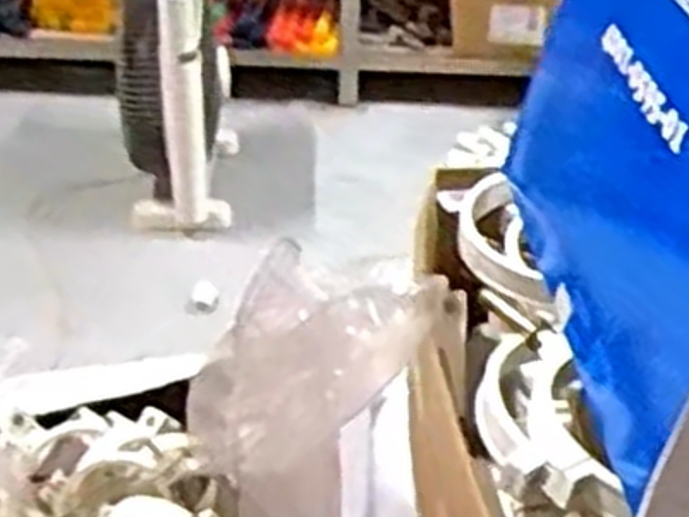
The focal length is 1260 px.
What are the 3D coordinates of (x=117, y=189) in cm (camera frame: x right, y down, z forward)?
(-32.3, -9.8, 185.9)

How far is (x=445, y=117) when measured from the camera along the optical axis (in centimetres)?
215.6

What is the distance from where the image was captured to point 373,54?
2.14m

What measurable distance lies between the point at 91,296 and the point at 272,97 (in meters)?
0.51

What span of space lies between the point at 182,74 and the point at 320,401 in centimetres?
99.7

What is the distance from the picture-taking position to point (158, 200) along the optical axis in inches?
72.19

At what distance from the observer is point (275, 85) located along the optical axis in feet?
7.00

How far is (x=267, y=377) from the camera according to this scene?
2.782 ft

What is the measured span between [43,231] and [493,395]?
4.108 ft

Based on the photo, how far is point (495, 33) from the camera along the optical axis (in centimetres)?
218.5

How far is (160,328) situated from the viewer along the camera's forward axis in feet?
5.62

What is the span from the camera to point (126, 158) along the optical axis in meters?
1.83

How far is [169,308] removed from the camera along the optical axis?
68.68 inches

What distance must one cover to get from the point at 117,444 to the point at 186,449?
0.05 meters

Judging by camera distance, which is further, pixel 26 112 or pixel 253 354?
pixel 26 112

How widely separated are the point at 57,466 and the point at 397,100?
133.9cm

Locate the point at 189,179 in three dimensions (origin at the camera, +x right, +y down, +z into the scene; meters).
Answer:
(-0.208, -0.107, 1.754)

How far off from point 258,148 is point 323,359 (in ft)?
4.10

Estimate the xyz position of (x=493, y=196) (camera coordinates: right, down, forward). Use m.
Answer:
(0.117, -0.048, 0.979)
